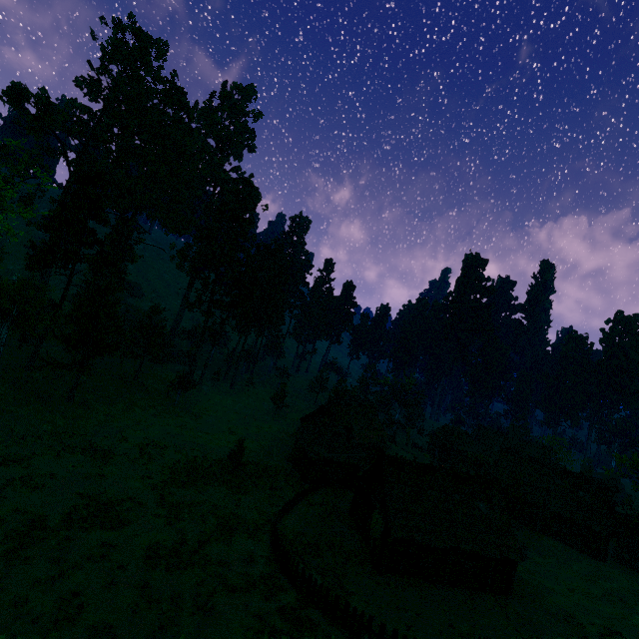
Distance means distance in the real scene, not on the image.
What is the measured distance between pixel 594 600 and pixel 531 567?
17.0 ft

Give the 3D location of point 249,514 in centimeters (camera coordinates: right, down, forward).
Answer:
(-564, 1565, 2561)

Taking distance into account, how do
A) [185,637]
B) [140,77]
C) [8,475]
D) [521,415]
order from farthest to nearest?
[521,415] > [140,77] > [8,475] > [185,637]

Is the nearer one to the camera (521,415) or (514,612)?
(514,612)

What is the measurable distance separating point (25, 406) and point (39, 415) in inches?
70.6

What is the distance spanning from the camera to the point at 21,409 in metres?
30.6

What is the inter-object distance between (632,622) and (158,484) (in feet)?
129

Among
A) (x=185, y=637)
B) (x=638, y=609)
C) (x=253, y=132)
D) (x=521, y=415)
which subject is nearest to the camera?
(x=185, y=637)

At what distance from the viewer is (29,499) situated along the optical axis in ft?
67.8

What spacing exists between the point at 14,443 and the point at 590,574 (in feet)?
179

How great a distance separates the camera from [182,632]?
14508mm

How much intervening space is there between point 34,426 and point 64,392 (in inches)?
298

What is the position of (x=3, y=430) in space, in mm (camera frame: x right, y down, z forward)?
(-26875, 9468, 27172)

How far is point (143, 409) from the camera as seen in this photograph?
40312 mm

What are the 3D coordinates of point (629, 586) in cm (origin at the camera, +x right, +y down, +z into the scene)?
(2920, 2516, 3009)

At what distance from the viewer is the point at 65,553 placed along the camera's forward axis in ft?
57.1

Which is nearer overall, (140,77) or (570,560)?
(570,560)

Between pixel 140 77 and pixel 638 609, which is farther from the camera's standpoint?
pixel 140 77

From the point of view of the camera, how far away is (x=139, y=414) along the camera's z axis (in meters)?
39.0

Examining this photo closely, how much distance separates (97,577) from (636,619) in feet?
129

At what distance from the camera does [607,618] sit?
25.5 metres

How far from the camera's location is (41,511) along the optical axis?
65.7ft

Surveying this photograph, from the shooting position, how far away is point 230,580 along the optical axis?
1769 cm
